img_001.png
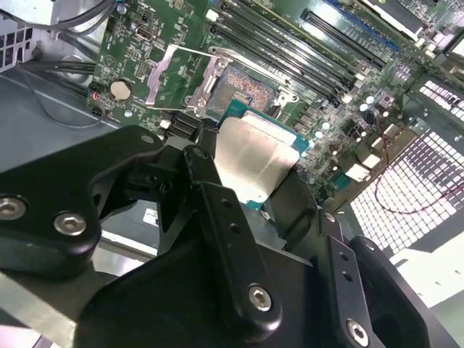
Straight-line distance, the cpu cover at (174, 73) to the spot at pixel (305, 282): 253 mm.
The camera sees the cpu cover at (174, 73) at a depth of 285 mm.
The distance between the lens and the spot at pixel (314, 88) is 289 mm.
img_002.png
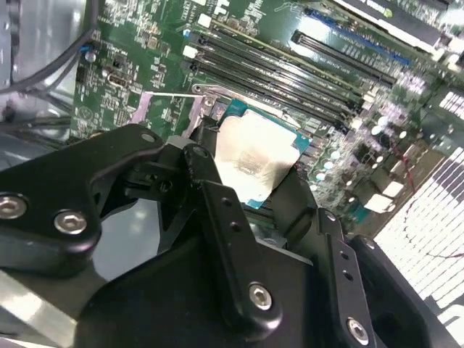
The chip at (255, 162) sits 142 mm from the camera.
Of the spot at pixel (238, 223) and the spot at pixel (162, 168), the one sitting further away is the spot at pixel (162, 168).
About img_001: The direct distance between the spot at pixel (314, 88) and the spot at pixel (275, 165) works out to 174 mm.
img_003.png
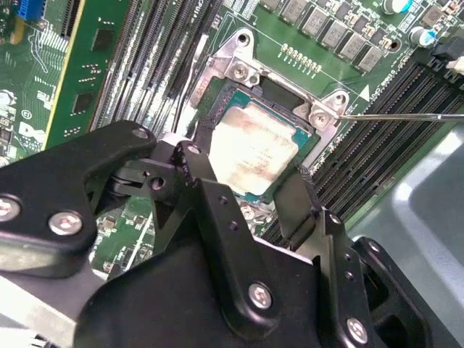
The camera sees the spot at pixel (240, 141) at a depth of 147 mm.
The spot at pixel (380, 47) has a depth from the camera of 131 mm.
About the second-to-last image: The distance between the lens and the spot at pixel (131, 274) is 61 mm.
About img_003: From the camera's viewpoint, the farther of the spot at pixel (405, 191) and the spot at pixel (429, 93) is the spot at pixel (405, 191).
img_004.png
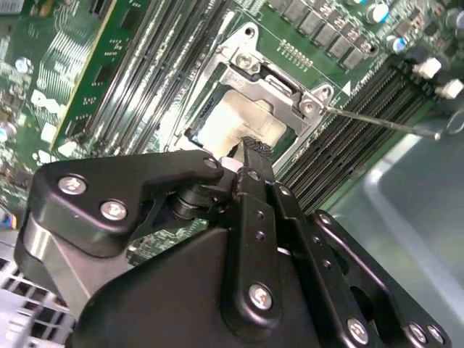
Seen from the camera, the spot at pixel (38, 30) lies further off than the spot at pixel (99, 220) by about 85 mm.
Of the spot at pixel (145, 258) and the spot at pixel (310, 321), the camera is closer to the spot at pixel (310, 321).
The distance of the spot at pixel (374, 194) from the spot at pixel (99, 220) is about 175 mm.
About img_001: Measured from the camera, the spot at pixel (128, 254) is 216 mm away.
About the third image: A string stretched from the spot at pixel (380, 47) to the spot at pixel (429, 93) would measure 35 mm.
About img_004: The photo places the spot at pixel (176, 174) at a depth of 95 mm.
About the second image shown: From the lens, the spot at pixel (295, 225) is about 127 mm away.
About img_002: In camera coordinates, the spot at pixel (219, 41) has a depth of 219 mm.
